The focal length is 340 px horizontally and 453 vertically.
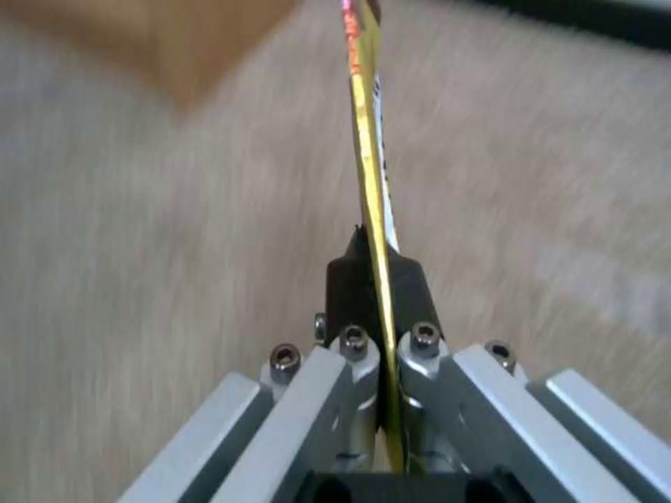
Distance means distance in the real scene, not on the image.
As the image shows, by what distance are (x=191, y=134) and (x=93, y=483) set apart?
267mm

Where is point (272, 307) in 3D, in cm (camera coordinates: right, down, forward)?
(-5.2, 3.4, 27.3)

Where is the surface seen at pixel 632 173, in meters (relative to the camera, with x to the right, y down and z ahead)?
(0.326, -0.064, 0.372)

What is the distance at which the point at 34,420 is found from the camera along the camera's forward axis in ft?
0.730

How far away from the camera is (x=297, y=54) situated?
481mm

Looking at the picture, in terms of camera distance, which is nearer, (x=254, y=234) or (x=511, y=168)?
(x=254, y=234)

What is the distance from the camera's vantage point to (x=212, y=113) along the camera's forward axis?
39.9 cm

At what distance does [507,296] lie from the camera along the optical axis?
284 mm

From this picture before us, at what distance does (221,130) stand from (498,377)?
0.374 meters

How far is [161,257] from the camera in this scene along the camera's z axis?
0.294m

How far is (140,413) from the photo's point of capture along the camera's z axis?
0.745 ft

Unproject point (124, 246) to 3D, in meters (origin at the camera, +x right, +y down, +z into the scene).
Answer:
(-0.187, -0.003, 0.298)

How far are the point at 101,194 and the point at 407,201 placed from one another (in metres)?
0.297

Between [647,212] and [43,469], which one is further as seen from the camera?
[647,212]

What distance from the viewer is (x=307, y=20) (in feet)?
1.756

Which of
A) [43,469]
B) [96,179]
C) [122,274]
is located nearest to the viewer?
[43,469]

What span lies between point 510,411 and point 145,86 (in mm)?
444

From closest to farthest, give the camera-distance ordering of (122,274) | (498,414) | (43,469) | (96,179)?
(498,414) < (43,469) < (122,274) < (96,179)

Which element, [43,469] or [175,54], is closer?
[43,469]

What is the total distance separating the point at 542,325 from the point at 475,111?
0.233 m

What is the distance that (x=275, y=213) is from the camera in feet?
1.066

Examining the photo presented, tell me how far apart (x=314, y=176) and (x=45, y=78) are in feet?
1.185

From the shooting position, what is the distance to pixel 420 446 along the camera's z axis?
95 mm
